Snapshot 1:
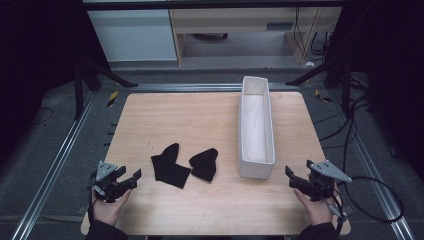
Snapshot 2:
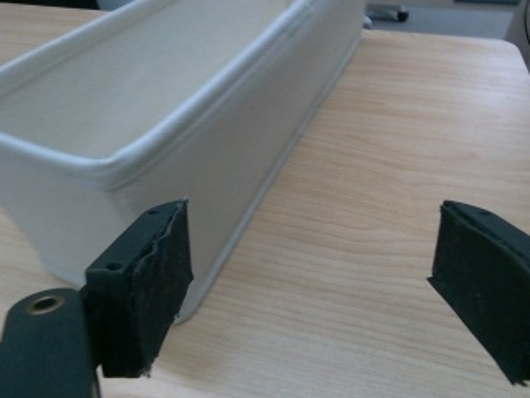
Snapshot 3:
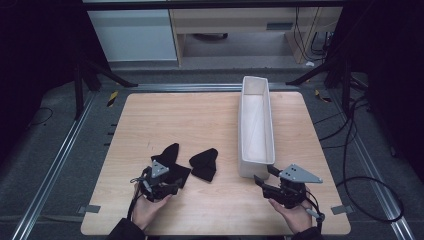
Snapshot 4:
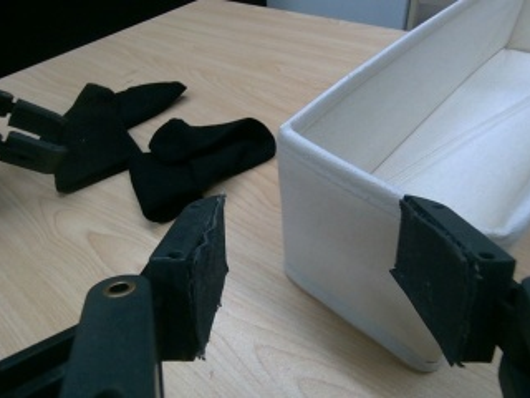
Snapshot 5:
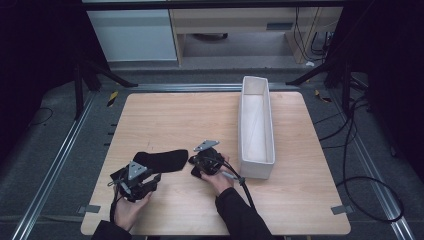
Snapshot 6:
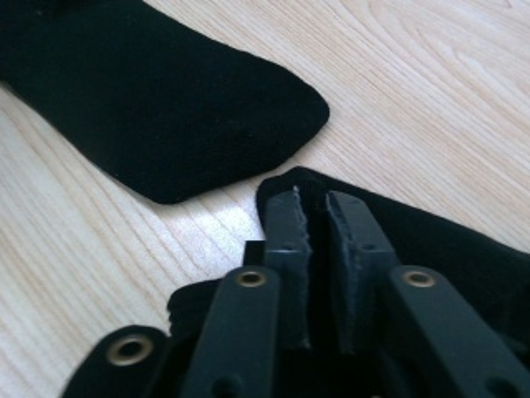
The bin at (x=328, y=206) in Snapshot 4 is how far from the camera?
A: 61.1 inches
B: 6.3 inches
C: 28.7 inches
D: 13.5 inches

B

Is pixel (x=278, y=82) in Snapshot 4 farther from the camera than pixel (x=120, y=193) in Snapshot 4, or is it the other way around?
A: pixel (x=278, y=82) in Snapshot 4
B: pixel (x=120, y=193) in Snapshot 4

A

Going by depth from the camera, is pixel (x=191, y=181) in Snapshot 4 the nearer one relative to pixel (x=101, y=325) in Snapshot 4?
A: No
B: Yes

A

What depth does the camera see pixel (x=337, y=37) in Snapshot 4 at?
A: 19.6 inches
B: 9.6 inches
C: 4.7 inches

A

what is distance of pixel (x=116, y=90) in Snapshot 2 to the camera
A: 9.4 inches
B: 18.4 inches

A

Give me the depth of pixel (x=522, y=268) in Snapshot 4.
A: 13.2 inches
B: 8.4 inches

B

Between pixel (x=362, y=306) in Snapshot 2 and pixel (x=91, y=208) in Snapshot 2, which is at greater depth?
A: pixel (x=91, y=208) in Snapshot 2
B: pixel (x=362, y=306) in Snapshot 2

B

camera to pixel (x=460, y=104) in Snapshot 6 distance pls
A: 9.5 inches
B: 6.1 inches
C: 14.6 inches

B

